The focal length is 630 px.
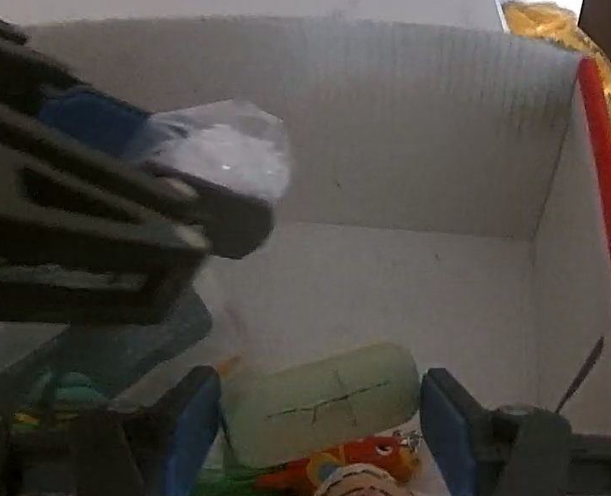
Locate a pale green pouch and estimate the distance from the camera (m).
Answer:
[329,402], 0.136 m

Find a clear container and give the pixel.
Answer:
(99, 343)

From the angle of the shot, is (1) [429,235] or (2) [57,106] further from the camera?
(1) [429,235]

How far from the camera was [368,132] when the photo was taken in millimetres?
253

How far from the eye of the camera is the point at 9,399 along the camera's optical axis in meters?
0.195

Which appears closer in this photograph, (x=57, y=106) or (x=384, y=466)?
(x=57, y=106)

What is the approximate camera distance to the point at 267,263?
28.9cm

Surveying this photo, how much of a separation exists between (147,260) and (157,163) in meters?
0.064

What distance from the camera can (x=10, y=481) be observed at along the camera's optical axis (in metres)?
0.079

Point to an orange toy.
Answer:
(337, 462)

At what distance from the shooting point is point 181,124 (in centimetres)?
17.0

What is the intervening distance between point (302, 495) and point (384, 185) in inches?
5.33

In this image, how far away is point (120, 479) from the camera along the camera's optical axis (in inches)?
2.95

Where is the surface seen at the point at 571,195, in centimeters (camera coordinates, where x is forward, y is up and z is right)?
(21.4, 1.9, 9.5)

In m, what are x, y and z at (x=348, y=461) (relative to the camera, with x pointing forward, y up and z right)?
(0.216, -0.076, 0.015)

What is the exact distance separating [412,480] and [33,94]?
183 millimetres

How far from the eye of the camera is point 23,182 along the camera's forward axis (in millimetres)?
93

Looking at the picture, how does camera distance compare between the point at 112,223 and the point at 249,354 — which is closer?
the point at 112,223

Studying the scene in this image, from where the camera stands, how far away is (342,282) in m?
0.280

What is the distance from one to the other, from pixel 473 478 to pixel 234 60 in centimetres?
18.7
